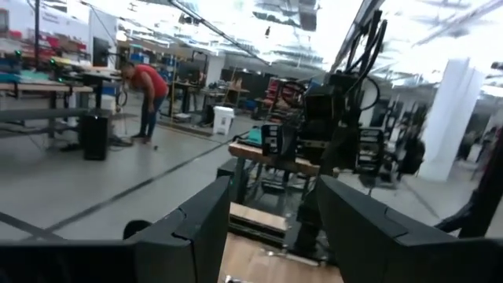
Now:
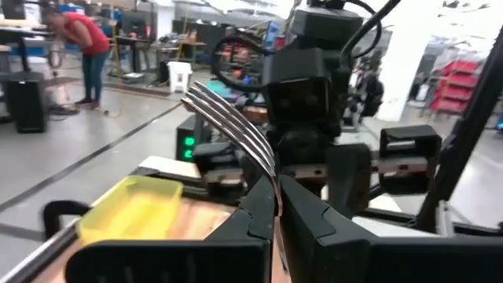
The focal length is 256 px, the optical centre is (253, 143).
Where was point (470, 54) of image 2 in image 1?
out of view
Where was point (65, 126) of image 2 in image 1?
[120, 157]
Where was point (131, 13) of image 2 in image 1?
[188, 63]
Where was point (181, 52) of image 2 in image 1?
[227, 97]
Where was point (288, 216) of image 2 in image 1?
on the gripper
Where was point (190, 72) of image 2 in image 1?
[233, 116]
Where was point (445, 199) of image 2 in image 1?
hidden
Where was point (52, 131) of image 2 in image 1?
[109, 160]
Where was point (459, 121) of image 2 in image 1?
[475, 192]
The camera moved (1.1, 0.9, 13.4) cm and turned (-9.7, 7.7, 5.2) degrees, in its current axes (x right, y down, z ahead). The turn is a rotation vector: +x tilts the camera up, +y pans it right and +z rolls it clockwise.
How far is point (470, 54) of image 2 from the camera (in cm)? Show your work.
Same point in image 1: out of view, so can't triangulate
Depth by eye: about 459.1 cm
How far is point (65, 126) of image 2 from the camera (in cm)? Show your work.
Same point in image 1: (120, 157)
Lens distortion: small
With the camera's turn undone = (120, 157) rotated by (9.7, -7.7, -5.2) degrees = (73, 128)
Disparity in x = 73 - 65 = 8 px, too small to triangulate
Depth by eye: about 307.2 cm
